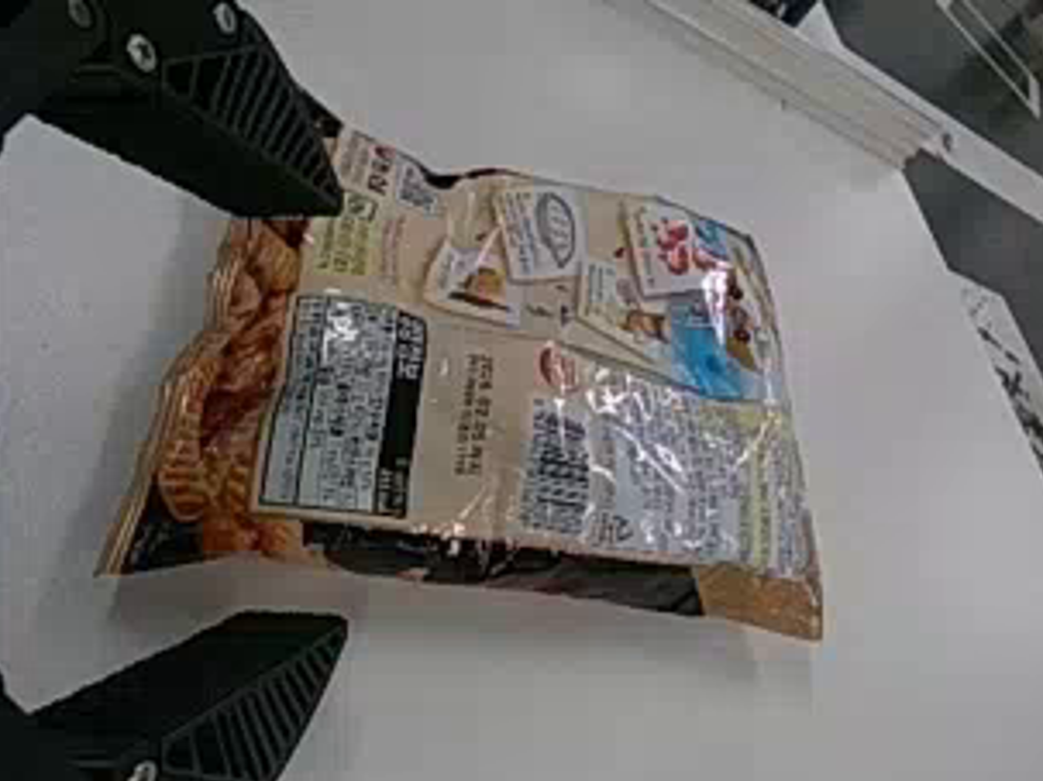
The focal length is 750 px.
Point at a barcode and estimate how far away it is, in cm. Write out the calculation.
Location: (555, 493)
Opposite edges: (551, 533), (565, 417)
Apparent span = sqrt((565 - 551)^2 + (533 - 417)^2) = 117 px
Physical span: about 3.4 cm
Distance = focal length * physical span / apparent span = 750 * 3.4 / 117 = 21.8 cm
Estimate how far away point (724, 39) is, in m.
0.525
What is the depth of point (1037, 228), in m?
3.661
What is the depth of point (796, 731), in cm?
26.4
